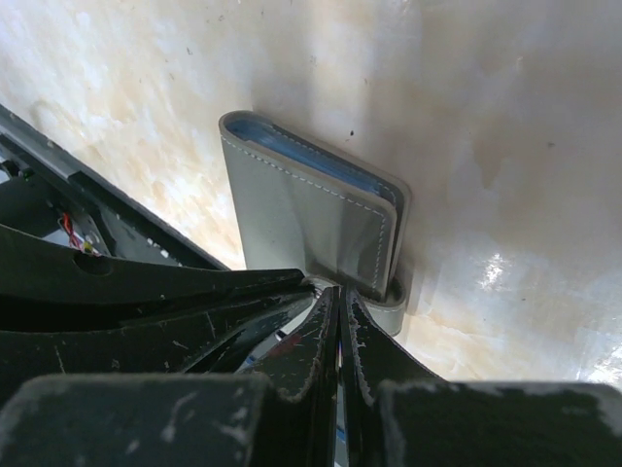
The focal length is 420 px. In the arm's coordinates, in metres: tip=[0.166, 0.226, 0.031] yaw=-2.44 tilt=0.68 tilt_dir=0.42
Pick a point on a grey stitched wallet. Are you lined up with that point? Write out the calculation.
Grey stitched wallet: pixel (322, 206)
Where the gripper would land if lowered straight down: (377, 260)
Offset right in the image ≈ -0.010 m
Offset up in the image ≈ 0.031 m
Image right, in the arm's axes = (cos(yaw), sin(yaw)) = (cos(-2.44), sin(-2.44)) = (-0.764, -0.645)
Image up, in the arm's axes = (-sin(yaw), cos(yaw)) = (0.645, -0.764)
Move = offset right * image right + offset up * image up = -0.010 * (-0.764, -0.645) + 0.031 * (0.645, -0.764) = (0.028, -0.017) m
New position = tip + move = (0.166, 0.226) + (0.028, -0.017) = (0.194, 0.209) m
Distance to move = sqrt(0.028^2 + (-0.017)^2) = 0.033 m
Lined up (within 0.02 m)? 0.033 >= 0.02, so no
